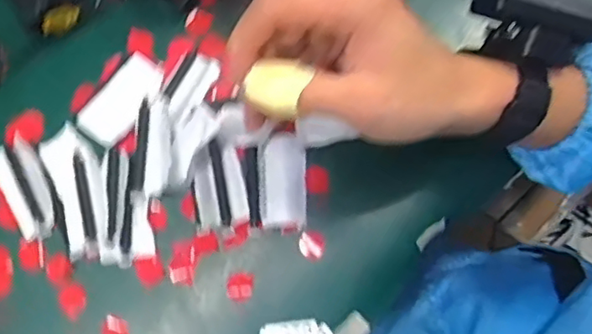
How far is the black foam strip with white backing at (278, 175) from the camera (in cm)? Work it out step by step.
Opposite edges: (281, 133), (281, 228)
Real size ≈ 5.8 cm
Size in the image = 228 - 133 = 95 px
Focal length ≈ 610 px
Distance from the camera = focal length · real size / size in the image = 610 · 5.8 / 95 = 37.2 cm
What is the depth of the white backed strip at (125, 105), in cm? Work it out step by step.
Opposite edges: (156, 64), (89, 137)
Real size ≈ 6.3 cm
Size in the image = √((156 - 89)² + (137 - 64)²) = 99 px
Distance from the camera = focal length · real size / size in the image = 610 · 6.3 / 99 = 38.8 cm
